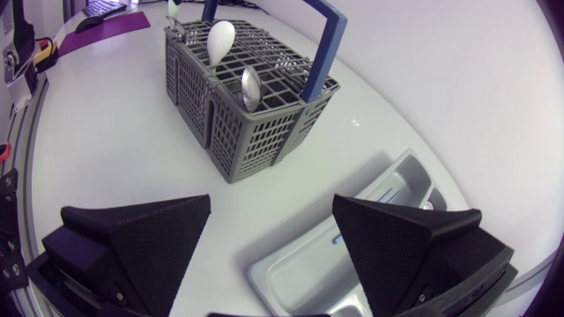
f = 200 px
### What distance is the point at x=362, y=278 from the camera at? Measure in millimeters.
67

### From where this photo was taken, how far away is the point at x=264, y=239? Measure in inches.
8.3

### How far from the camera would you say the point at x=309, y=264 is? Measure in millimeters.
203

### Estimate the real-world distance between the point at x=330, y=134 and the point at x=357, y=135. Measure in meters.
0.074

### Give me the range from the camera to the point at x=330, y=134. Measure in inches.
14.3

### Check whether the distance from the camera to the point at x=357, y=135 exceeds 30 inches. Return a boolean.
False

